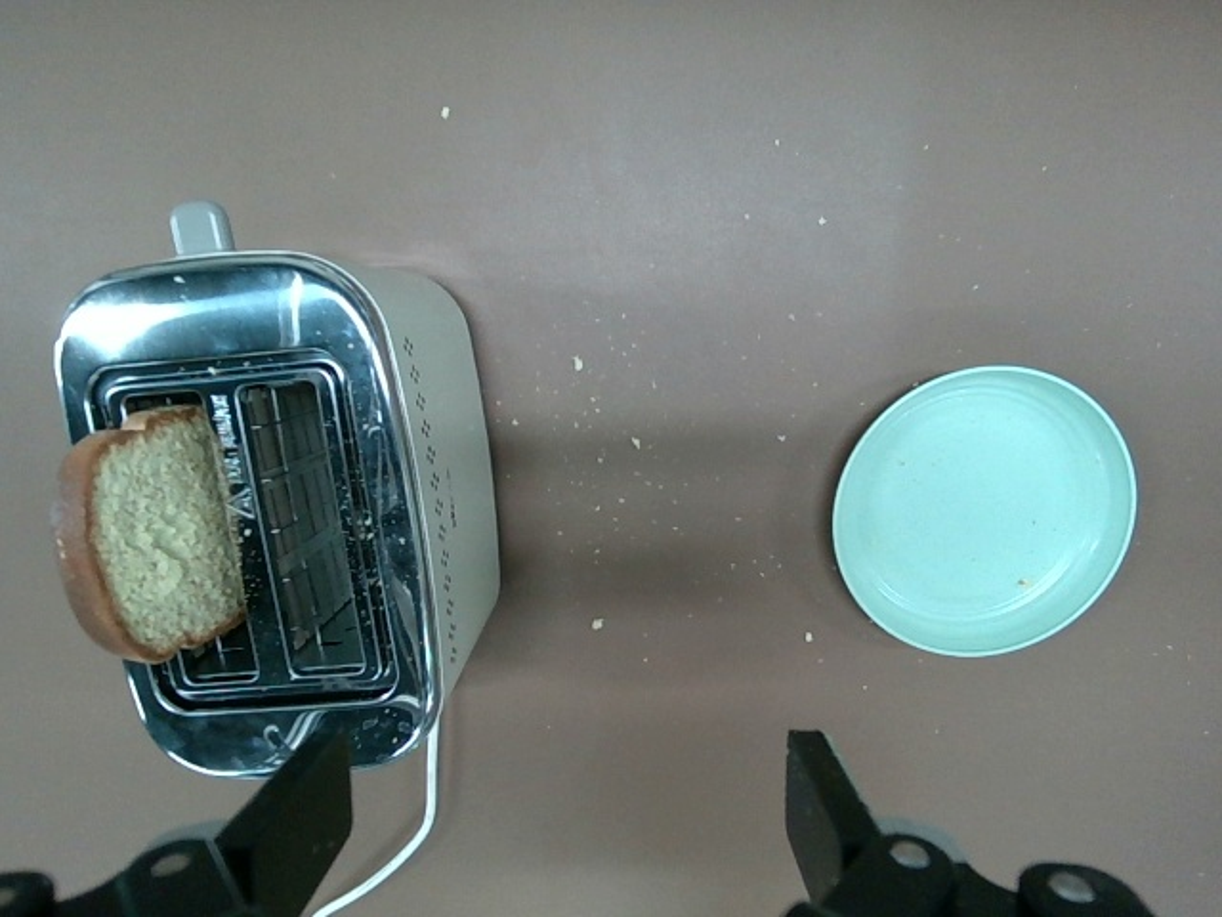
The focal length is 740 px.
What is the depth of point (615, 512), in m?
0.515
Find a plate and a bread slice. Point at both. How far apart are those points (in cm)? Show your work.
Plate: at (986, 511), depth ≈ 50.3 cm
Bread slice: at (149, 568), depth ≈ 30.8 cm
Offset in the image plane ≈ 44.8 cm
Depth offset = 50.3 - 30.8 = 19.5 cm
Distance = √(offset in the image plane² + depth offset²) = √(44.8² + 19.5²) = 48.9 cm
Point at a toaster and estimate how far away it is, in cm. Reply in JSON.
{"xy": [329, 371], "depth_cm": 31.6}
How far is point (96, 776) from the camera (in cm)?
57.0
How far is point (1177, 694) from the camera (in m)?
0.531
